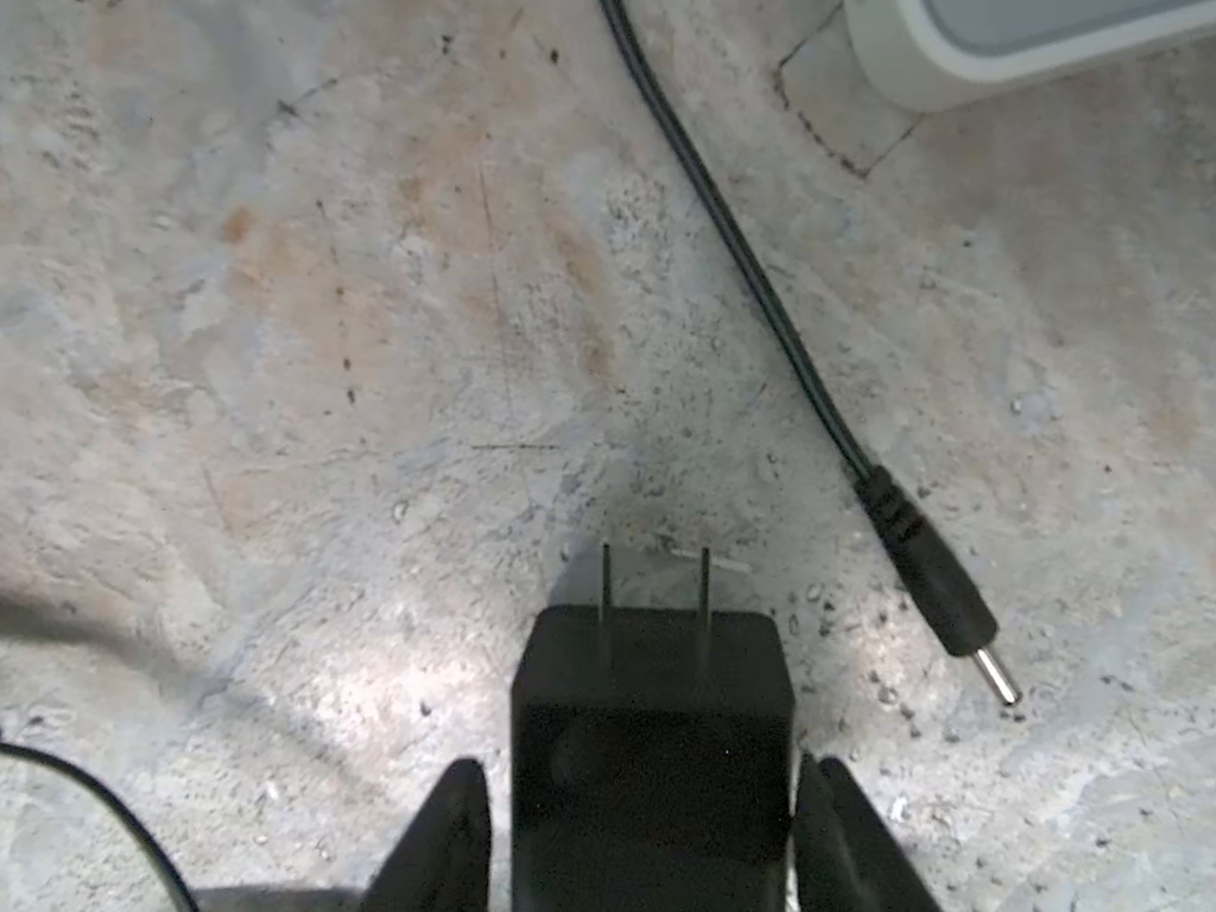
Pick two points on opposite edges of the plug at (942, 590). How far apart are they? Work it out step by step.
Actual size ≈ 4.0 cm
Edges: (865, 475), (1017, 702)
Size in the image = √((1017 - 865)² + (702 - 475)²) = 273 px
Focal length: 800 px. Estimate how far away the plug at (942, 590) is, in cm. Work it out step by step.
Distance from the camera = focal length × actual size / size in the image = 800 × 4.0 / 273 = 11.7 cm
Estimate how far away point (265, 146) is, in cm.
11.4
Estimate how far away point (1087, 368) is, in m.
0.112
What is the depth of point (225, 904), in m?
0.127
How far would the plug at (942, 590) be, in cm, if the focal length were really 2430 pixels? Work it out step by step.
Distance from the camera = focal length × actual size / size in the image = 2430 × 4.0 / 273 = 35.6 cm
